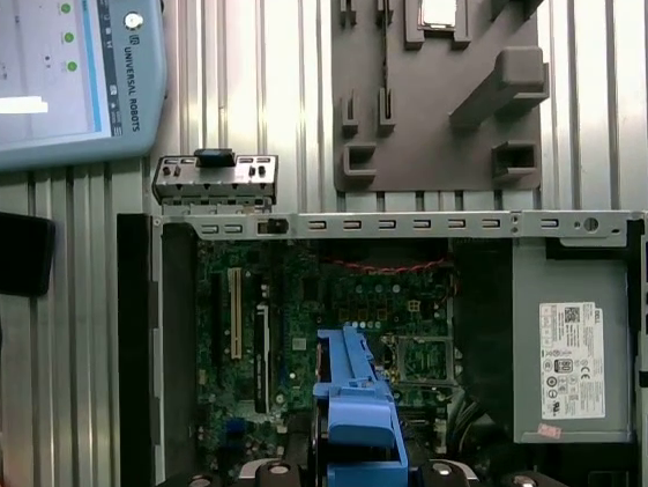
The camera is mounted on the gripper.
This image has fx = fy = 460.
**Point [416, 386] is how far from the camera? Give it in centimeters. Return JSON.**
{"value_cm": 44}

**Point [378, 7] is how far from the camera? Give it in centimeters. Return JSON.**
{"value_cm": 44}

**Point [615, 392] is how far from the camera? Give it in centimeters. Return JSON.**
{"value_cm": 30}

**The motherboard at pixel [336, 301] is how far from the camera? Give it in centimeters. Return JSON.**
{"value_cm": 44}

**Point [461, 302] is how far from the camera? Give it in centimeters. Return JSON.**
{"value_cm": 42}

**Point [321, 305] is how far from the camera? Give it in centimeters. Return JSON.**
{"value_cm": 44}

